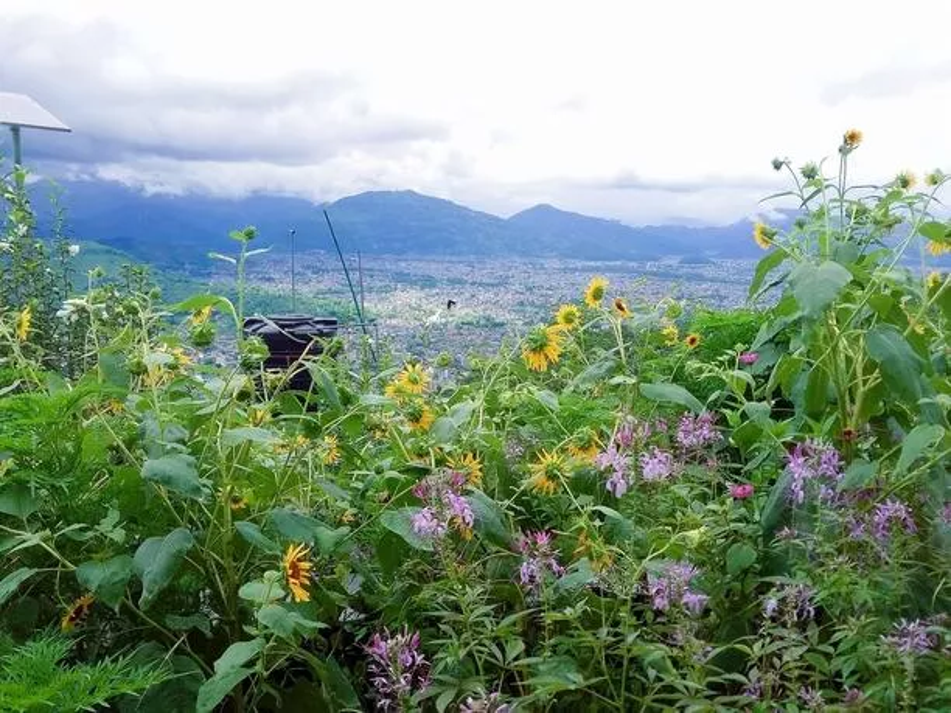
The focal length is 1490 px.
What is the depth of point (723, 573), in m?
3.317
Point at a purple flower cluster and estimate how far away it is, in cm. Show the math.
Pixel: (813, 469)
Edge pixels: (797, 504), (825, 445)
Size in the image = √((825 − 797)² + (504 − 445)²) = 65 px
True size ≈ 14.0 cm
Depth = focal length × true size ÷ size in the image = 1490 × 14.0 ÷ 65 = 320.9 cm
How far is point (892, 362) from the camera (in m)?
3.259
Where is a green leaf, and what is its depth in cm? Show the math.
Pixel: (160, 563)
Edge pixels: (139, 605), (182, 527)
Size in the image = √((182 − 139)² + (605 − 527)²) = 89 px
True size ≈ 18.4 cm
Depth = focal length × true size ÷ size in the image = 1490 × 18.4 ÷ 89 = 308.0 cm
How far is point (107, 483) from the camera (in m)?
3.280
